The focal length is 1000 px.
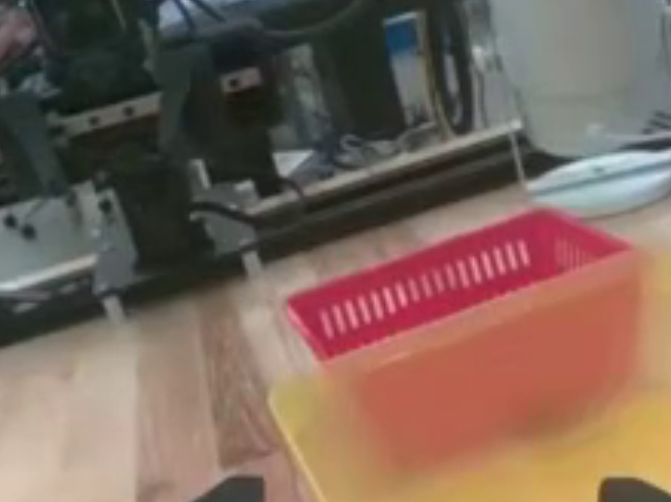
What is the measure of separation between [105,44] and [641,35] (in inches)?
12.75

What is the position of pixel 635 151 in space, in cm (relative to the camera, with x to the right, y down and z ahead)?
(20.6, -6.7, 69.1)

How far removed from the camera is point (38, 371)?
674 millimetres

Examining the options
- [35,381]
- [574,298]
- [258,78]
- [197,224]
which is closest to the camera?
[574,298]

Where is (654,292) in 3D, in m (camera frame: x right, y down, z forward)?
(0.136, 0.018, 0.425)

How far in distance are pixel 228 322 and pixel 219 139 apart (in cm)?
13.7

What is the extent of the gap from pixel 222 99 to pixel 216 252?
7.58 inches

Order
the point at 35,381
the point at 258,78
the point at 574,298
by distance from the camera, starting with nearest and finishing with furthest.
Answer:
the point at 574,298, the point at 258,78, the point at 35,381

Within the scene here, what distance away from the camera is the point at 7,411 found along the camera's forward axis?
619mm

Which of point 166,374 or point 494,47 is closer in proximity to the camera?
point 166,374

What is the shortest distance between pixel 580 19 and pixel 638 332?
25.1 cm

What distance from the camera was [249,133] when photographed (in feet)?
1.955

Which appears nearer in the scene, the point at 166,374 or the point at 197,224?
the point at 166,374

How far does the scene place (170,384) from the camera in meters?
0.593

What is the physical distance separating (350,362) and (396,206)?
1.236 ft

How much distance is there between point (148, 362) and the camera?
0.633m

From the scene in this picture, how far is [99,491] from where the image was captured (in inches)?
19.47

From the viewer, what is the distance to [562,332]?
423mm

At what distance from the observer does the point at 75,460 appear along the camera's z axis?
0.535 m

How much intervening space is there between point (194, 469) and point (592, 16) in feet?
1.169

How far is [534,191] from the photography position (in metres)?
0.706

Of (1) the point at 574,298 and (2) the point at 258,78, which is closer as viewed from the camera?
(1) the point at 574,298

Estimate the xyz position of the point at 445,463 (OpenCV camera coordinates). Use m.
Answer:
(0.048, 0.093, 0.424)
